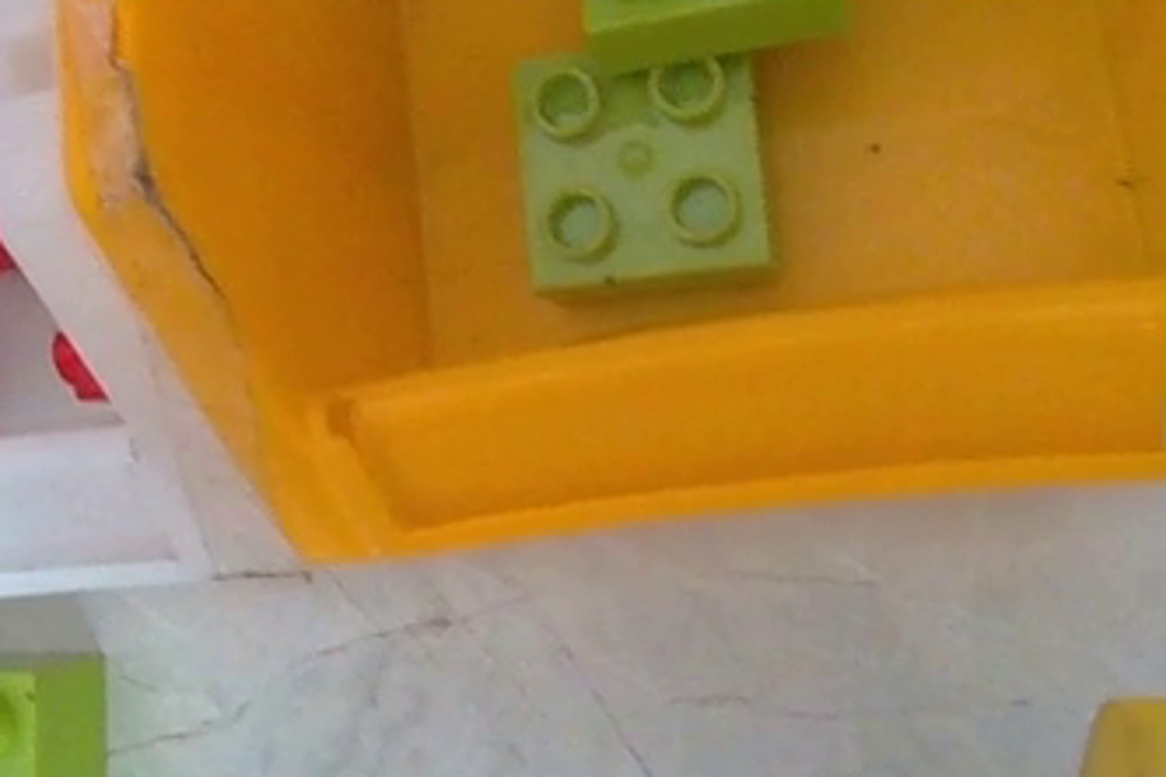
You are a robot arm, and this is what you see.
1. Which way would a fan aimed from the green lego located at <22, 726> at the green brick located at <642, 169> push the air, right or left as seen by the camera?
Right.
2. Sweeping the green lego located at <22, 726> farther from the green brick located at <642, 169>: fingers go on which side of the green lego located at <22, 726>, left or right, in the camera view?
Right.
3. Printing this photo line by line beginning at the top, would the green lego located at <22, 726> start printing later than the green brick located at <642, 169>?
Yes.
